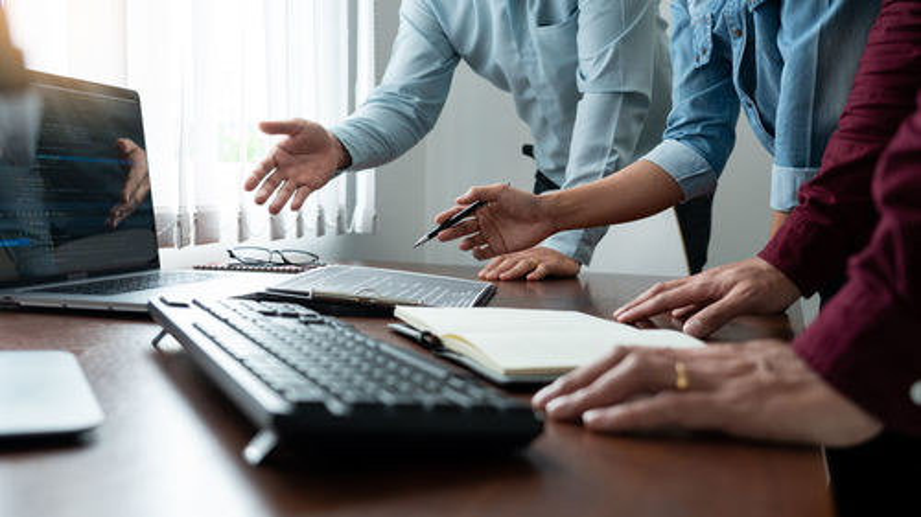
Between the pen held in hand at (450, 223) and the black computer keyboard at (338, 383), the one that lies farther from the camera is the pen held in hand.
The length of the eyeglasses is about 0.5 feet.
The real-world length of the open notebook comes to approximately 0.9 feet.
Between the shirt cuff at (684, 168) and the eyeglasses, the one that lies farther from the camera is the eyeglasses.
